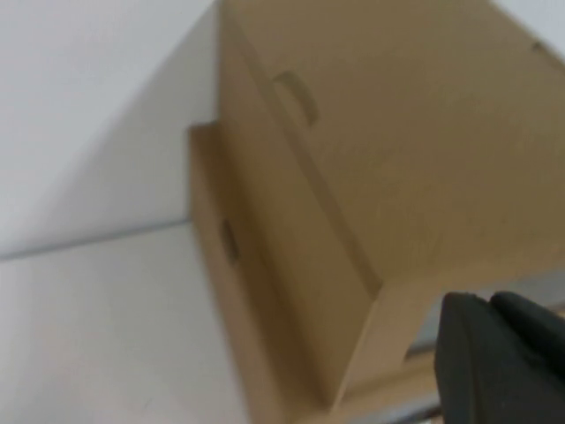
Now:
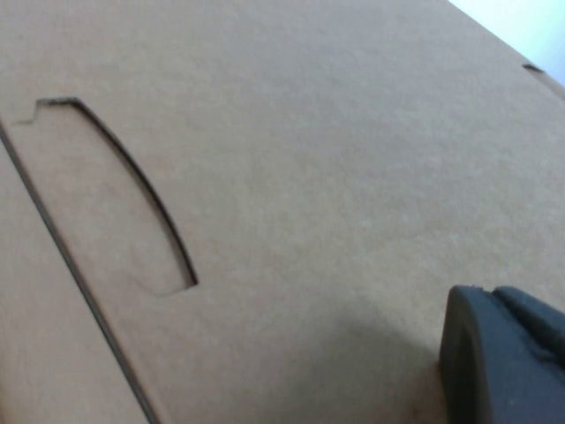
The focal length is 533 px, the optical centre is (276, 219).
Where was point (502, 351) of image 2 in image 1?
on the gripper
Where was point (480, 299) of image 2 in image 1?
on the gripper
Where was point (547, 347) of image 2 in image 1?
on the gripper
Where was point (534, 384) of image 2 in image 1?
on the gripper
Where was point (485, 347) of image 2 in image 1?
on the gripper
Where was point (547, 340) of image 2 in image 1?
on the gripper
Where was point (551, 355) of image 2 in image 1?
on the gripper
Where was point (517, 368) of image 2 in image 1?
on the gripper
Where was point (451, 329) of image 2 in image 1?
on the gripper
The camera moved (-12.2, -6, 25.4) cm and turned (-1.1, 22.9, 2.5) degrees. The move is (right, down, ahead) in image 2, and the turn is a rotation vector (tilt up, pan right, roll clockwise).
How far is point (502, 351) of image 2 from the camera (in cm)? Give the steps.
Same point in image 1: it moves with the camera, so can't triangulate
Depth by eye: about 8.4 cm
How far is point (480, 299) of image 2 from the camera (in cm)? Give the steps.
Same point in image 1: it moves with the camera, so can't triangulate
Depth by eye: about 10.9 cm
